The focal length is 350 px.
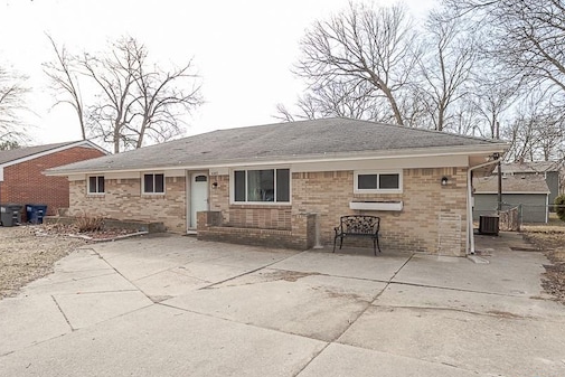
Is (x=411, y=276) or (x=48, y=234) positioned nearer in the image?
(x=411, y=276)

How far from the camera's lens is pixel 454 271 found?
698 centimetres

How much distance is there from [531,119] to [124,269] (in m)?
17.9

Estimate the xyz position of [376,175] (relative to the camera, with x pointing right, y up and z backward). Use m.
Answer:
(2.47, 0.35, -9.26)

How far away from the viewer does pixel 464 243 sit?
27.6ft

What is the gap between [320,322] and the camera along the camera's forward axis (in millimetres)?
4256

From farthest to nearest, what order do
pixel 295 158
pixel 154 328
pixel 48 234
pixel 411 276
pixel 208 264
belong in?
pixel 48 234
pixel 295 158
pixel 208 264
pixel 411 276
pixel 154 328

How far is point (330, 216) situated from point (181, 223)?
5.67 meters

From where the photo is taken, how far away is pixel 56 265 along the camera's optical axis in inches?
301

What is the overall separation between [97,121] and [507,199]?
34952 millimetres

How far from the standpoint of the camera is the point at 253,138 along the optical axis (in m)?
13.5

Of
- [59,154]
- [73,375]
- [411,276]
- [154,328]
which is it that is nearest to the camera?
[73,375]

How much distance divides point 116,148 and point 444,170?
2791 cm

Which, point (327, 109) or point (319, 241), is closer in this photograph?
point (319, 241)

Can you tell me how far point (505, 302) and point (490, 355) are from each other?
82.2 inches

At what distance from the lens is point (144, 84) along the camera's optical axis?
30.2m

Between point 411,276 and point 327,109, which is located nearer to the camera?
point 411,276

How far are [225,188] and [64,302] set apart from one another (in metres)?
6.89

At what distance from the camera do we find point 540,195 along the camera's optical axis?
28700mm

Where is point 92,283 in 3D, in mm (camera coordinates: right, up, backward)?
(-3417, -1707, -6169)

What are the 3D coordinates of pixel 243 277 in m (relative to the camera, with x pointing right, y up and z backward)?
(-0.74, -1.68, -6.52)

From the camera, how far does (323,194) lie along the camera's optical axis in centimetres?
992

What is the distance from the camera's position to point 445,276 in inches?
256
